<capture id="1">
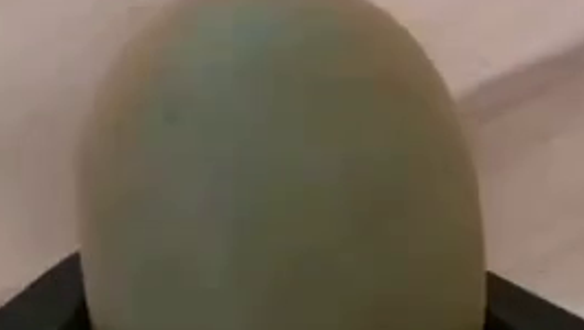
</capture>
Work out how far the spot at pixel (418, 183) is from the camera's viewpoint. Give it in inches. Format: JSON {"result_in": 3.1}
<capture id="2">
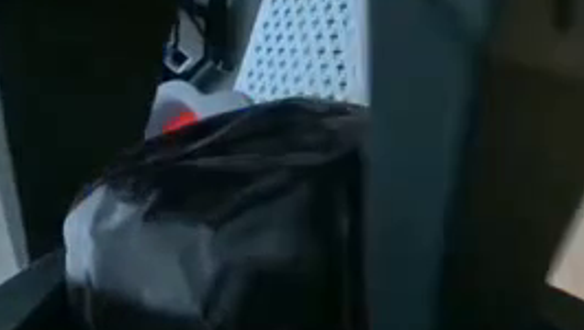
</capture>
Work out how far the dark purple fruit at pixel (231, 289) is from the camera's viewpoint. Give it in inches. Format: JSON {"result_in": 3.0}
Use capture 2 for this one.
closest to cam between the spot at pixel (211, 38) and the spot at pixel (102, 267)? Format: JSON {"result": "spot at pixel (102, 267)"}
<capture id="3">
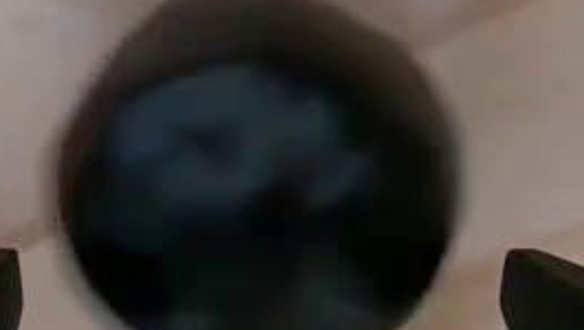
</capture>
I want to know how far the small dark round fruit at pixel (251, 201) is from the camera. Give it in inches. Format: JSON {"result_in": 3.3}
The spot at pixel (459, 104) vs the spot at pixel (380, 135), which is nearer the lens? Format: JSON {"result": "spot at pixel (380, 135)"}
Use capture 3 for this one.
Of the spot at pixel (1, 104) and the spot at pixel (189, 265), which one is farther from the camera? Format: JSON {"result": "spot at pixel (1, 104)"}
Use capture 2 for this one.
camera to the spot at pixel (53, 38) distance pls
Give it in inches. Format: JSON {"result_in": 5.0}
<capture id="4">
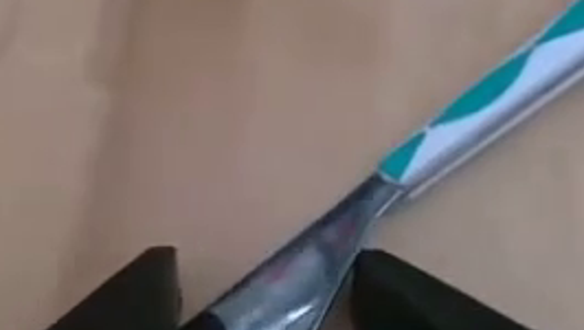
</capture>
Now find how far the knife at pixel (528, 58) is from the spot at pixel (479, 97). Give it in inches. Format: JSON {"result_in": 0.4}
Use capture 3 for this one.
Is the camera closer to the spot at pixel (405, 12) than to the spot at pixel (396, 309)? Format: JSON {"result": false}
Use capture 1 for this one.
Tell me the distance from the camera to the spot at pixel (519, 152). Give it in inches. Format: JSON {"result_in": 5.2}
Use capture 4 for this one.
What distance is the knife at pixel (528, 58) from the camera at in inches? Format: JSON {"result_in": 4.5}
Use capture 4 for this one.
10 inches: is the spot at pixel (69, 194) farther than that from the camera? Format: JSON {"result": false}
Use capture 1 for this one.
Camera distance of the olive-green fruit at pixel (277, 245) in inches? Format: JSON {"result_in": 2.9}
